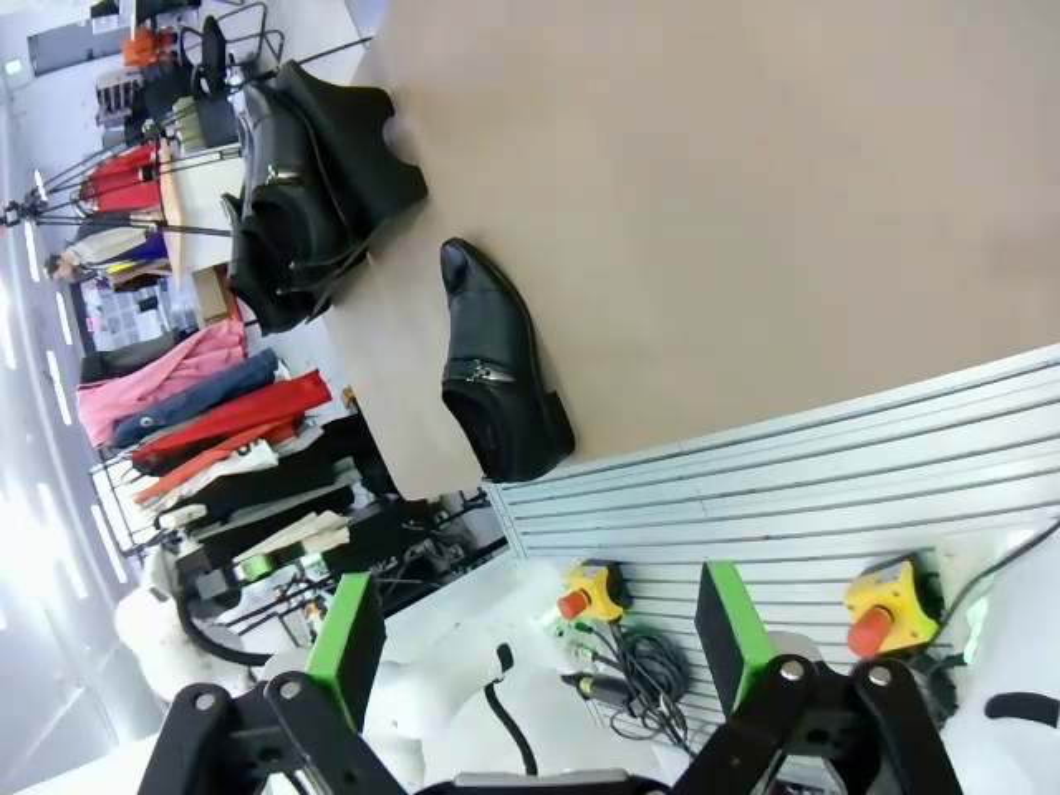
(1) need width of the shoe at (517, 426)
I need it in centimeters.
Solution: 9.9 cm.
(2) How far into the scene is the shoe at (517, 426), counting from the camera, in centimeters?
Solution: 59.6 cm.
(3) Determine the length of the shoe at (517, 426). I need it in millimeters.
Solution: 274 mm.
